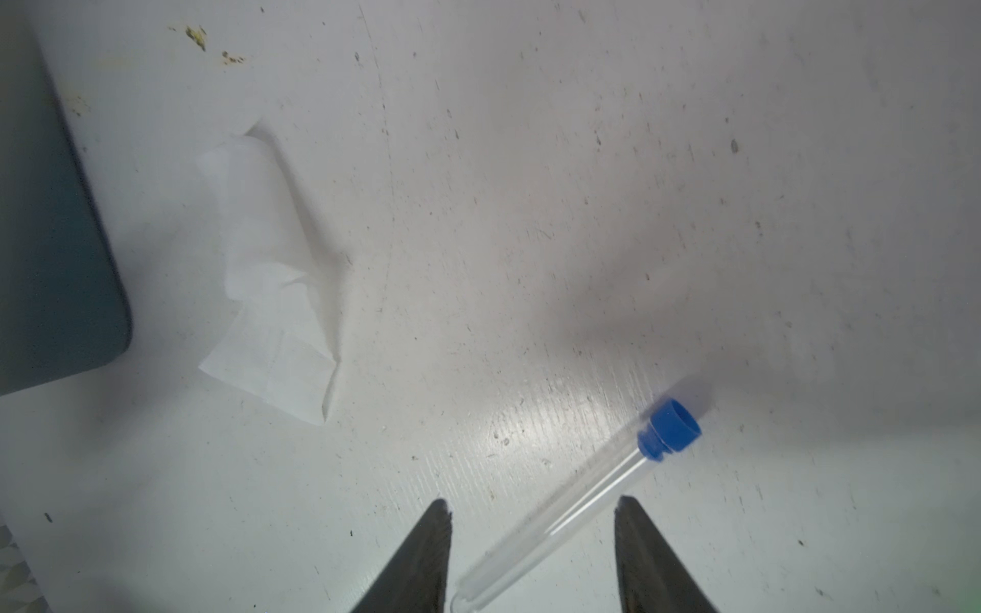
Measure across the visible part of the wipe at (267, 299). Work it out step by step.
Physical size: about 13.3 cm
Edges: (266, 144), (268, 403)
Apparent size = sqrt((268 - 266)^2 + (403 - 144)^2) = 259 px
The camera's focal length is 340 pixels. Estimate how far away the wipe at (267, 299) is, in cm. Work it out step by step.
Depth = focal length * physical size / apparent size = 340 * 13.3 / 259 = 17.5 cm
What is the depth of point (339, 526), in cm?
20.3
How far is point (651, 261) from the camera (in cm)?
12.4
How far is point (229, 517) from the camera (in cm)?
23.9
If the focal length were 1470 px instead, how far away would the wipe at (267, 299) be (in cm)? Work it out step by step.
Depth = focal length * physical size / apparent size = 1470 * 13.3 / 259 = 75.5 cm
